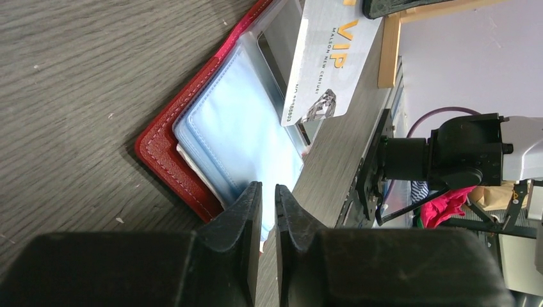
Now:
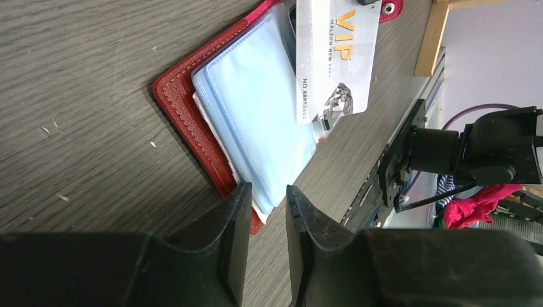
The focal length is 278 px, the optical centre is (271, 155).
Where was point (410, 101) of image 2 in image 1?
[377, 113]
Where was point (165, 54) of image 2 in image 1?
[124, 119]
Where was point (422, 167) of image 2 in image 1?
[397, 175]
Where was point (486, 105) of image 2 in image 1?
[447, 108]
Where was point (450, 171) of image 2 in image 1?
[423, 178]
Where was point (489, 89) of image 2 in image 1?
[445, 92]
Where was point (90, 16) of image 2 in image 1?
[29, 95]
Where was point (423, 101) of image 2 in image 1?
[389, 111]
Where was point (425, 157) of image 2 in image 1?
[398, 166]
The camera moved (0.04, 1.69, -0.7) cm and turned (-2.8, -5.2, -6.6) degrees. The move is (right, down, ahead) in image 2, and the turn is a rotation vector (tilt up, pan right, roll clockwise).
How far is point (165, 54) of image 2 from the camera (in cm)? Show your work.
In image 1: (124, 119)
Lens distortion: small
Corrected for the turn = (124, 119) rotated by (2.8, 5.2, 6.6) degrees = (159, 92)
Disparity in y = 92 - 54 = 38 px
Pixels from centre = 92 - 155 = -63 px
Depth = (focal length * move down - pixels from centre * move ahead) / disparity = (278 * 1.69 - (-63) * (-0.7)) / 38 = (469.82 - 44.1) / 38 = 425.72 / 38 = 11.2 cm
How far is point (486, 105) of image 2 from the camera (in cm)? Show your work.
In image 1: (447, 108)
Lens distortion: small
Corrected for the turn = (447, 108) rotated by (2.8, 5.2, 6.6) degrees = (492, 114)
Disparity in y = 114 - 105 = 9 px, too small to triangulate
Estimated depth ≈ 56.6 cm
